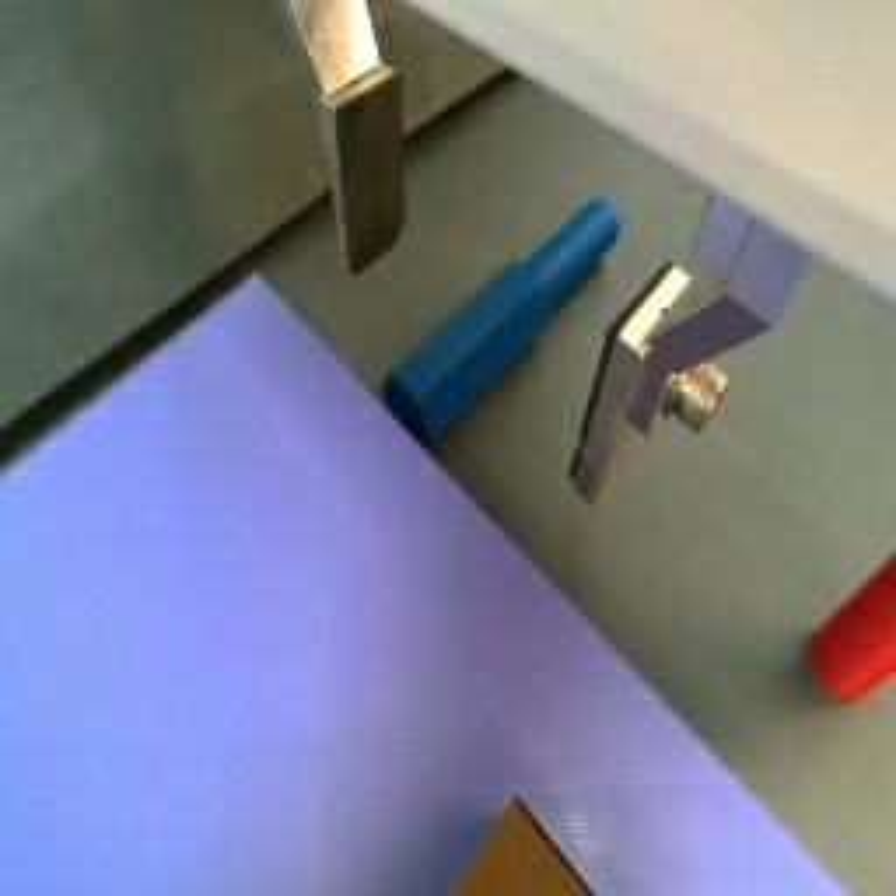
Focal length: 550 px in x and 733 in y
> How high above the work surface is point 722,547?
about 0.0 cm
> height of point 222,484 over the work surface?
about 5.4 cm
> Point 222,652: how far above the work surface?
about 5.4 cm
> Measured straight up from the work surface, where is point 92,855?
about 5.4 cm
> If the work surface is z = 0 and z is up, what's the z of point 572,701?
about 5.4 cm
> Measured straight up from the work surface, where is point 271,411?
about 5.4 cm
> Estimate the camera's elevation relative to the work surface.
about 13.9 cm
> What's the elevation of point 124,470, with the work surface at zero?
about 5.4 cm
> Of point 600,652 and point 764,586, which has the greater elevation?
point 600,652
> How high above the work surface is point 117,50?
about 5.4 cm
